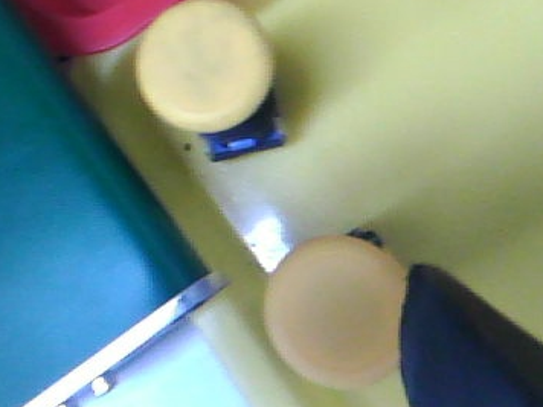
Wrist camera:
Compare pixel (31, 400) with pixel (75, 78): which one is closer to the camera?
Options: pixel (75, 78) | pixel (31, 400)
pixel (31, 400)
I'm checking: pixel (331, 255) further than 6 inches from the camera?
Options: Yes | No
Yes
From pixel (44, 19), how far is pixel (31, 400)?
Options: 5.0 inches | 8.6 inches
5.0 inches
Please tell me the depth of pixel (502, 20) as seen from the camera.
Options: 4.0 inches | 10.7 inches | 6.6 inches
10.7 inches
If I'm looking through this camera, how far away is pixel (44, 19)?
Options: 9.9 inches | 5.0 inches
9.9 inches
